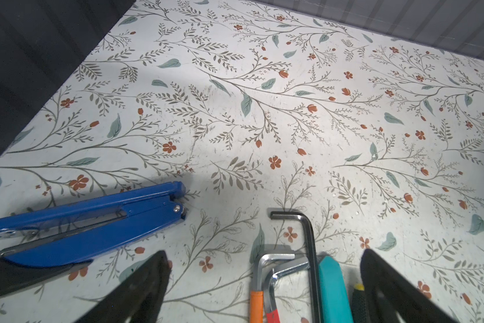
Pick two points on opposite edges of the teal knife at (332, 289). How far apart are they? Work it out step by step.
Real span ≈ 2.4 cm
Endpoints: (320, 291), (345, 288)
Span in pixels = √((345 − 320)² + (291 − 288)²) = 25 px
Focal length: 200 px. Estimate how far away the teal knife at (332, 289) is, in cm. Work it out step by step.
Distance from the camera = focal length × real span ÷ span in pixels = 200 × 2.4 ÷ 25 = 19.2 cm
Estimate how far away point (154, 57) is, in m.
0.29
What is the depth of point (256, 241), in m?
0.20
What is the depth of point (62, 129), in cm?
22.5
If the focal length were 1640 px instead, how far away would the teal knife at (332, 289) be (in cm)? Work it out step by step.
Distance from the camera = focal length × real span ÷ span in pixels = 1640 × 2.4 ÷ 25 = 157.4 cm
